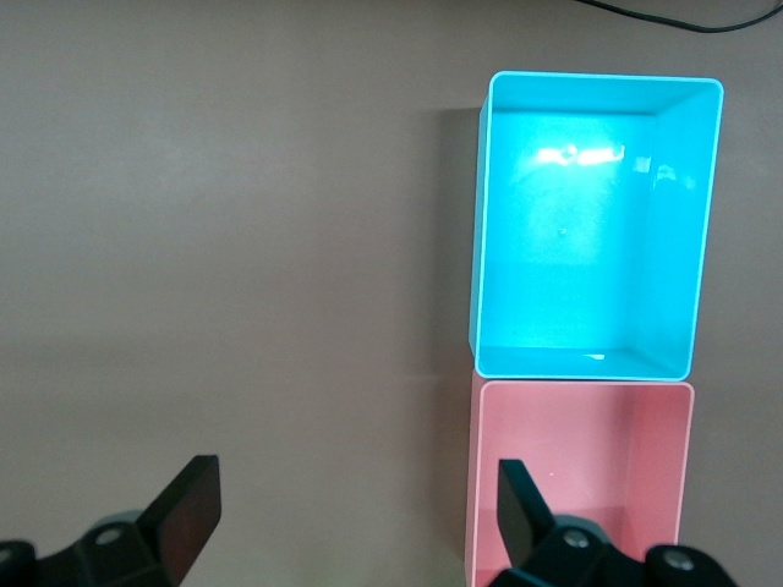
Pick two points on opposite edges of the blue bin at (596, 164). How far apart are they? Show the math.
Physical size ~ 32.6 cm
Edges: (588, 378), (602, 75)
Size in pixels = sqrt((602 - 588)**2 + (378 - 75)**2) = 303 px
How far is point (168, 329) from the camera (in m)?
0.60
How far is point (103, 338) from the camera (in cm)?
60.4
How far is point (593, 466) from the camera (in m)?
0.64
